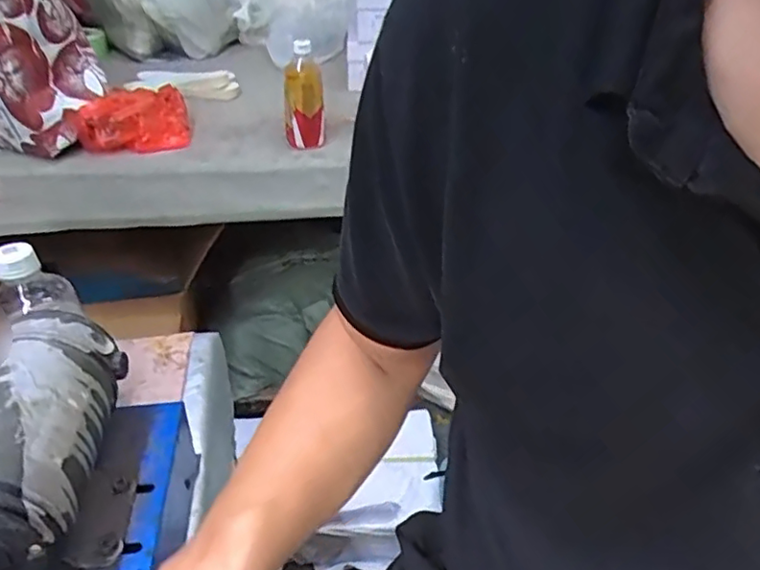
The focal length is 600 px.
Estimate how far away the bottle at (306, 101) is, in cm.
105.5
